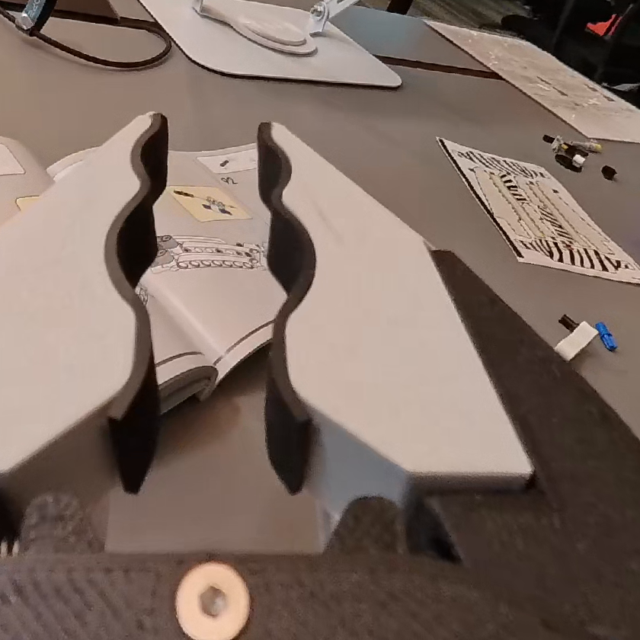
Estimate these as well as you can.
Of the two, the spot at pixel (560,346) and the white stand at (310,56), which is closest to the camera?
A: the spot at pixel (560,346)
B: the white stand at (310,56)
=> A
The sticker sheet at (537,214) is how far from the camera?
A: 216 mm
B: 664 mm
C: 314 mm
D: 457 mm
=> D
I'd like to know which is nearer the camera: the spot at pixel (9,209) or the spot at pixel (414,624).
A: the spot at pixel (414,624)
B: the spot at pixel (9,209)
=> A
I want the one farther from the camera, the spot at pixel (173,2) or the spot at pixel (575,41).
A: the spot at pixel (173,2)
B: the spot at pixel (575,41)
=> B
